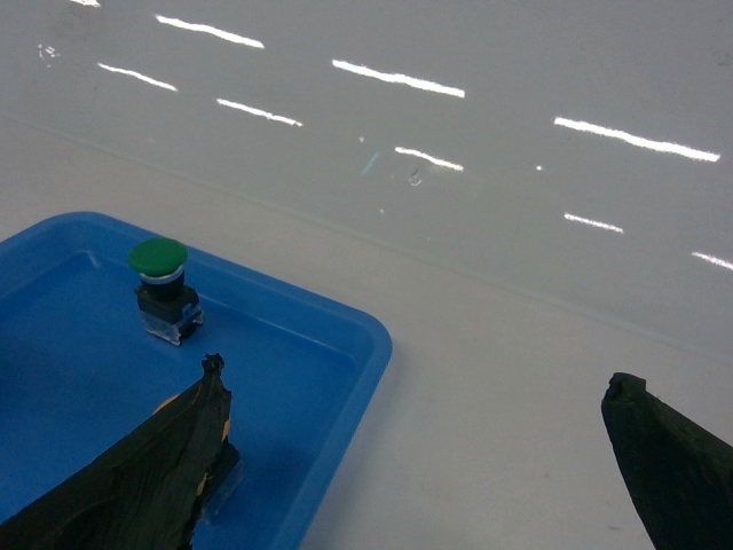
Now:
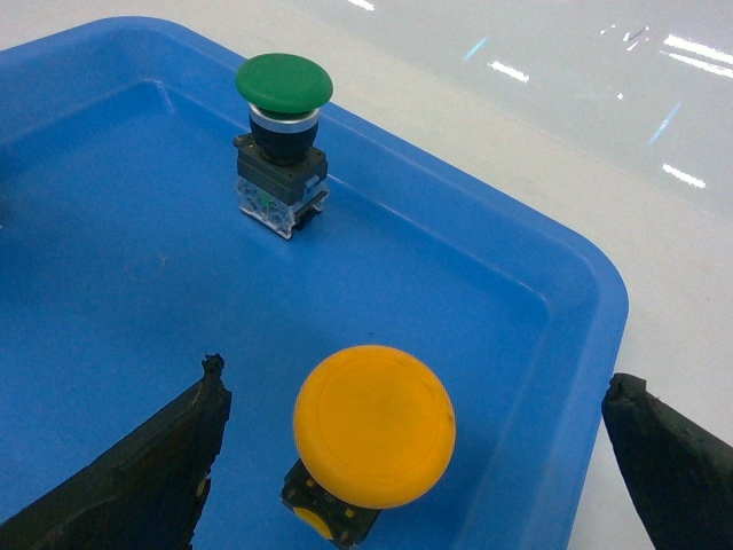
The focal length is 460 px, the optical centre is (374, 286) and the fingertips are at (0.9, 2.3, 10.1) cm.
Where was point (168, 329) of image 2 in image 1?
[96, 414]
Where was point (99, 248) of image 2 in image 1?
[47, 370]
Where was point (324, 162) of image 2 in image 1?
[194, 294]
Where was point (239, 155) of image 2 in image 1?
[138, 298]
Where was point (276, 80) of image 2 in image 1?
[151, 256]
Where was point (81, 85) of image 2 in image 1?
[35, 262]
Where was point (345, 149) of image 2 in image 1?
[216, 281]
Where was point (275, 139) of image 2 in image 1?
[156, 287]
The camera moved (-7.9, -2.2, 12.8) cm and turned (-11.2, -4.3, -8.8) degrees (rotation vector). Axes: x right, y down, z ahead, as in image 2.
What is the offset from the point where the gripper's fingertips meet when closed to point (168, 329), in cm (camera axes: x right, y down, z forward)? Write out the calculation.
In image 1: (96, 414)
Lens distortion: small
With the camera's turn undone = (96, 414) rotated by (11.2, 4.3, 8.8) degrees = (139, 280)
Shift in y = 280 - 329 = -49 px
Pixels from centre = 280 - 286 = -6 px
Depth = (focal length * move down - pixels from centre * move ahead) / shift = (460 * (-2.2) - (-6) * 12.8) / (-49) = (-1012 - (-76.8)) / (-49) = -935.2 / (-49) = 19.1 cm
Right of the camera = (x - centre x) * depth / focal length = (168 - 374) * 19.1 / 460 = -8.6 cm
Down from the camera = (y - centre y) * depth / focal length = (329 - 286) * 19.1 / 460 = 1.8 cm
From the fingertips = (right, down, depth) - fingertips = (-8.6, 1.8, 19.1) - (0.9, 2.3, 10.1) = (-9.5, -0.5, 9.0) cm
Between the fingers? no
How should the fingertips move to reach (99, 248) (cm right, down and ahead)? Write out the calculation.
In image 1: (47, 370)
Lens distortion: small
With the camera's turn undone = (47, 370) rotated by (11.2, 4.3, 8.8) degrees = (96, 232)
Shift in y = 232 - 248 = -16 px
Pixels from centre = 232 - 286 = -54 px
Depth = (focal length * move down - pixels from centre * move ahead) / shift = (460 * (-2.2) - (-54) * 12.8) / (-16) = (-1012 - (-691.2)) / (-16) = -320.8 / (-16) = 20.1 cm
Right of the camera = (x - centre x) * depth / focal length = (99 - 374) * 20.1 / 460 = -12.0 cm
Down from the camera = (y - centre y) * depth / focal length = (248 - 286) * 20.1 / 460 = -1.7 cm
From the fingertips = (right, down, depth) - fingertips = (-12.0, -1.7, 20.1) - (0.9, 2.3, 10.1) = (-12.9, -4.0, 10.0) cm
Between the fingers? no
